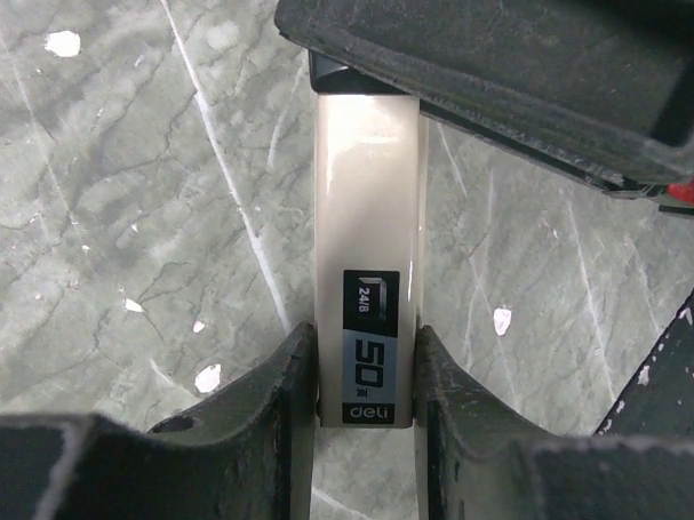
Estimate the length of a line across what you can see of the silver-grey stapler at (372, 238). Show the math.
Actual size ≈ 2.5 cm
Opposite edges: (314, 240), (418, 238)
Size in pixels = √((418 − 314)² + (240 − 238)²) = 104 px
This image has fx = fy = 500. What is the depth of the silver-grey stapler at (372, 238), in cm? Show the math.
Distance = focal length × actual size ÷ size in pixels = 500 × 2.5 ÷ 104 = 12.0 cm
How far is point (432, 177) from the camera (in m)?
0.173
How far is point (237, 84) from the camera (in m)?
0.143
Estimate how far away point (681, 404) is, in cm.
23.8
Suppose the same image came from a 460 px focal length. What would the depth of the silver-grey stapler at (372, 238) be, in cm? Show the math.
Distance = focal length × actual size ÷ size in pixels = 460 × 2.5 ÷ 104 = 11.1 cm
